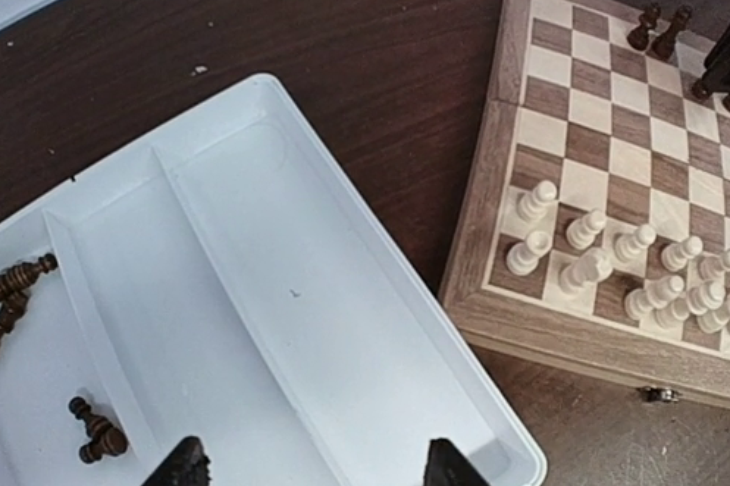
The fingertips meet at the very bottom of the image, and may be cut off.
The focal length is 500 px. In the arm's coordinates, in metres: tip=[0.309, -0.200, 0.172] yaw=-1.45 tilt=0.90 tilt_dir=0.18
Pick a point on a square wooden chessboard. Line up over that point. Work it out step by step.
Square wooden chessboard: at (586, 115)
Spot straight below the gripper: (338, 451)
Offset right in the image: about 0.162 m
Offset up in the image: about 0.185 m
Image right, in the arm's axes = (cos(yaw), sin(yaw)) = (cos(-1.45), sin(-1.45)) = (0.121, -0.993)
Image up, in the arm's axes = (-sin(yaw), cos(yaw)) = (0.993, 0.121)
Move = offset right * image right + offset up * image up = 0.162 * (0.121, -0.993) + 0.185 * (0.993, 0.121) = (0.203, -0.138) m
Target = tip + move = (0.309, -0.200) + (0.203, -0.138) = (0.512, -0.338) m
Length of the move = sqrt(0.203^2 + (-0.138)^2) = 0.245 m
Lined up before moving (within 0.02 m)? 0.245 >= 0.02, so no
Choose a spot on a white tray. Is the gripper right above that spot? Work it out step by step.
White tray: at (231, 303)
Spot straight below the gripper: (338, 451)
Offset right in the image: about -0.060 m
Offset up in the image: about 0.080 m
Image right, in the arm's axes = (cos(yaw), sin(yaw)) = (cos(-1.45), sin(-1.45)) = (0.121, -0.993)
Image up, in the arm's axes = (-sin(yaw), cos(yaw)) = (0.993, 0.121)
Move = offset right * image right + offset up * image up = -0.060 * (0.121, -0.993) + 0.080 * (0.993, 0.121) = (0.072, 0.069) m
Target = tip + move = (0.309, -0.200) + (0.072, 0.069) = (0.381, -0.131) m
Length of the move = sqrt(0.072^2 + 0.069^2) = 0.100 m
Lined up (within 0.02 m)? 0.100 >= 0.02, so no
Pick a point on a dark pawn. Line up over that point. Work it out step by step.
Dark pawn: at (639, 37)
Spot straight below the gripper: (338, 451)
Offset right in the image: about 0.228 m
Offset up in the image: about 0.248 m
Image right, in the arm's axes = (cos(yaw), sin(yaw)) = (cos(-1.45), sin(-1.45)) = (0.121, -0.993)
Image up, in the arm's axes = (-sin(yaw), cos(yaw)) = (0.993, 0.121)
Move = offset right * image right + offset up * image up = 0.228 * (0.121, -0.993) + 0.248 * (0.993, 0.121) = (0.274, -0.196) m
Target = tip + move = (0.309, -0.200) + (0.274, -0.196) = (0.583, -0.396) m
Length of the move = sqrt(0.274^2 + (-0.196)^2) = 0.337 m
Lined up before moving (within 0.02 m)? 0.337 >= 0.02, so no
